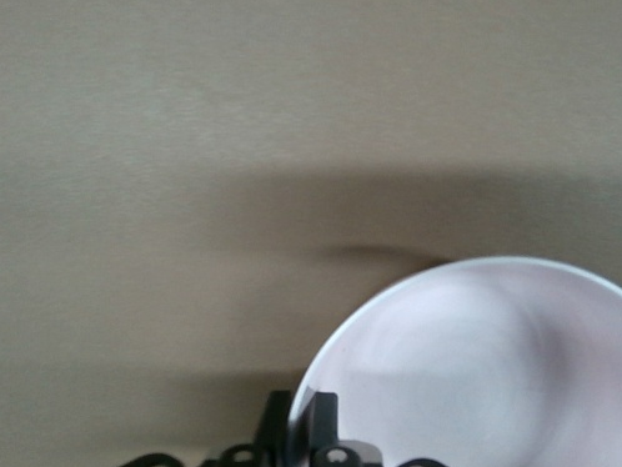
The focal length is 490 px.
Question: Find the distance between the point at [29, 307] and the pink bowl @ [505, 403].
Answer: ~17.6 cm

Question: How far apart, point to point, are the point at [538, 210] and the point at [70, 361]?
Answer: ~18.2 cm

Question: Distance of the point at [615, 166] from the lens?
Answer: ~16.6 cm

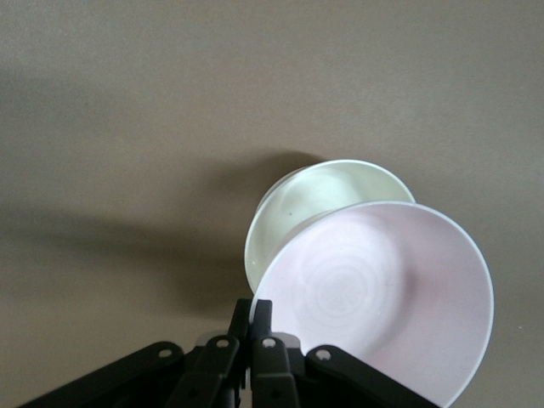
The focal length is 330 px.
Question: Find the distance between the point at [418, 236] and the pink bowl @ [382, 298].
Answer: ~4.4 cm

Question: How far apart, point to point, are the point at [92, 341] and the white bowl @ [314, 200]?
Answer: ~19.2 cm

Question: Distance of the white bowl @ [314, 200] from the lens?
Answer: ~22.5 cm

